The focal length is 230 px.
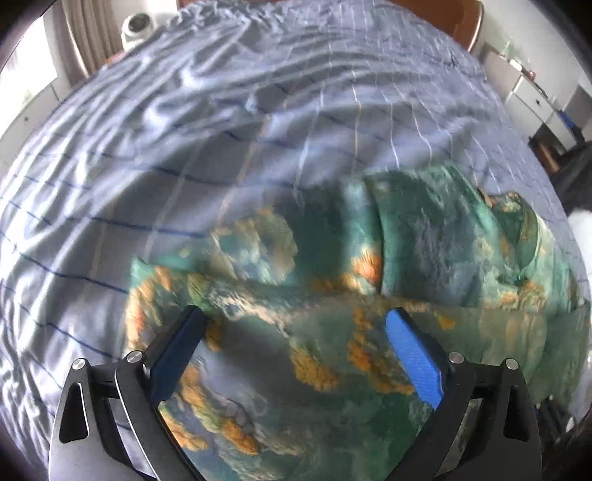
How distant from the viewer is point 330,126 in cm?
22.1

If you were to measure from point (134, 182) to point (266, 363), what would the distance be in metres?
0.164

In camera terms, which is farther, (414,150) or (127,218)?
(414,150)

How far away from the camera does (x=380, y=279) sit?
0.123 metres

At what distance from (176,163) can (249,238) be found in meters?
0.102

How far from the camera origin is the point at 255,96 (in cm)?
24.3

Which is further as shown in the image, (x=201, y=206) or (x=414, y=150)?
(x=414, y=150)

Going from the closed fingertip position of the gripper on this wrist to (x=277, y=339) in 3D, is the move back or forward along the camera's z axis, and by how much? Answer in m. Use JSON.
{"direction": "back", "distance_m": 0.031}

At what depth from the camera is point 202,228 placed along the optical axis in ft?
0.518

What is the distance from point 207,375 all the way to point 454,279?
0.582ft

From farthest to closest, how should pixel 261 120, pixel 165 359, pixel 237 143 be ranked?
pixel 261 120, pixel 237 143, pixel 165 359

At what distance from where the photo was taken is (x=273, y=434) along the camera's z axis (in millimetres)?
77

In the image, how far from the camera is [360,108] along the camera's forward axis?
24.8 cm

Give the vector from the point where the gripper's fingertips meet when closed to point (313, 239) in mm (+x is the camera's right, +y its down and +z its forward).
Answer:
(11, -38, 2)

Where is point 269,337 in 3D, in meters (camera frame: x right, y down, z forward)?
(-0.011, 0.043, 0.099)

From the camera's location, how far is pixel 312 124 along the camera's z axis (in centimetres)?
21.7

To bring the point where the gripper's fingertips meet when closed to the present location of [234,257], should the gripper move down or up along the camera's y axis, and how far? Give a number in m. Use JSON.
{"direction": "up", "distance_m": 0.028}

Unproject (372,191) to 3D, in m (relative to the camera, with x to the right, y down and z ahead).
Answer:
(0.054, -0.037, 0.147)

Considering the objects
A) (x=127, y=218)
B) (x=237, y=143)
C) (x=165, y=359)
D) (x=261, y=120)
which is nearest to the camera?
(x=165, y=359)

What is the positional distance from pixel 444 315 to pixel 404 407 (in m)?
0.058

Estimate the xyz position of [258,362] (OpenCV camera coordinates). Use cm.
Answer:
(-1.6, 5.3, 9.3)

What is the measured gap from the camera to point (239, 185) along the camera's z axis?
0.176m

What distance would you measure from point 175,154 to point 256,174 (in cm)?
7.4

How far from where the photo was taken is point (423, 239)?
14.0 centimetres

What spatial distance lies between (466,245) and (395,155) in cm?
12.1

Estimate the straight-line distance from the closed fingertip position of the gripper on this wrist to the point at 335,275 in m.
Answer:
0.030
